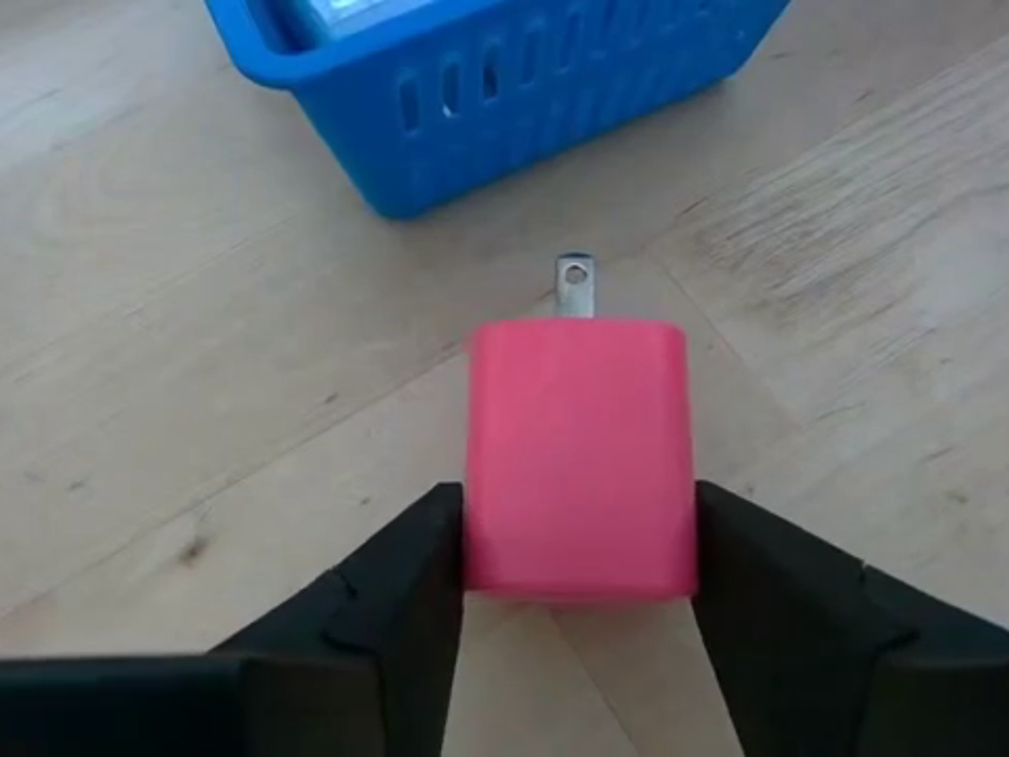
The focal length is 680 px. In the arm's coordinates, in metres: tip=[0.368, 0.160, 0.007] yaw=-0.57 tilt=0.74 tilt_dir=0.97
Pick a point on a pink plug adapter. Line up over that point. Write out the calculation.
Pink plug adapter: pixel (579, 457)
Going straight down, the gripper lands at: (569, 504)
Offset right in the image ≈ -0.001 m
Offset up in the image ≈ 0.002 m
Image right, in the arm's axes = (cos(yaw), sin(yaw)) = (cos(-0.57), sin(-0.57)) = (0.842, -0.540)
Image up, in the arm's axes = (-sin(yaw), cos(yaw)) = (0.540, 0.842)
Move = offset right × image right + offset up × image up = -0.001 × (0.842, -0.540) + 0.002 × (0.540, 0.842) = (0.000, 0.002) m
Target = tip + move = (0.368, 0.160) + (0.000, 0.002) = (0.368, 0.162) m
Distance to move = √(0.000² + 0.002²) = 0.002 m
Lined up before the move (within 0.02 m)? 0.002 < 0.02, so yes
